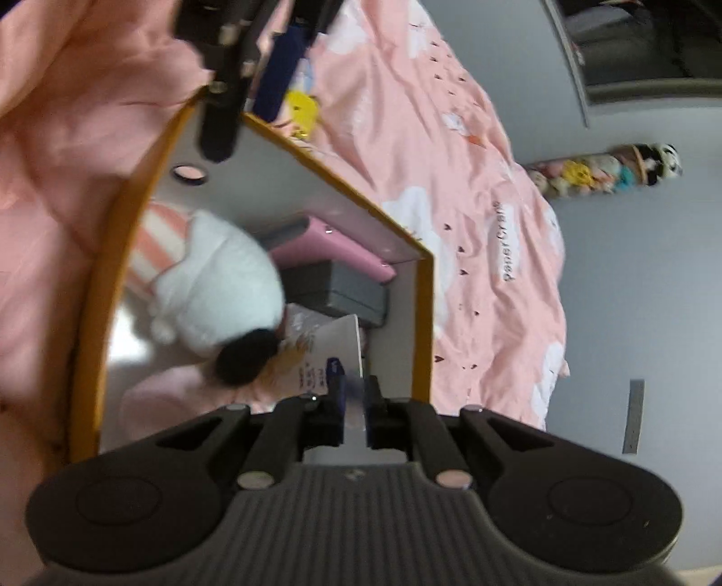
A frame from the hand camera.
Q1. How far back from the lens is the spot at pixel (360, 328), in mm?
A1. 276 millimeters.

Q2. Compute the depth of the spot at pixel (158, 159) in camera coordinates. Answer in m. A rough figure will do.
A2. 0.10 meters.

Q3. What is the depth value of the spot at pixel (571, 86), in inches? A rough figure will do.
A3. 51 inches.

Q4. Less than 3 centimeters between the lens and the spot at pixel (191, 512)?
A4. Nope.

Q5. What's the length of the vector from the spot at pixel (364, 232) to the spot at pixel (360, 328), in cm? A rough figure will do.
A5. 8 centimeters.

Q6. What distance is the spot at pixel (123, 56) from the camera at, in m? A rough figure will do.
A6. 0.17 meters.

